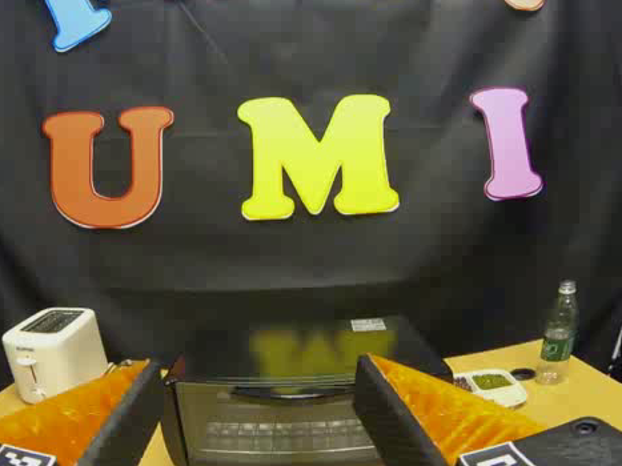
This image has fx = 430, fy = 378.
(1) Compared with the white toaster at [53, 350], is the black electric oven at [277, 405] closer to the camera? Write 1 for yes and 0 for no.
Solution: 1
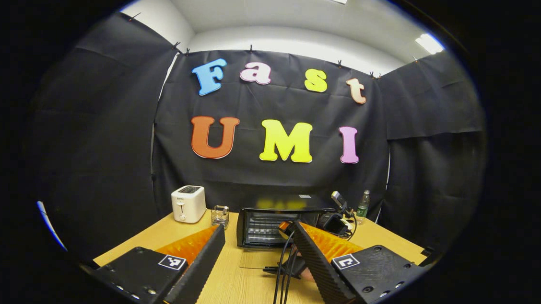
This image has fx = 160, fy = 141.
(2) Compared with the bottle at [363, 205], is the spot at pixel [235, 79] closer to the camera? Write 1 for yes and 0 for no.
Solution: 0
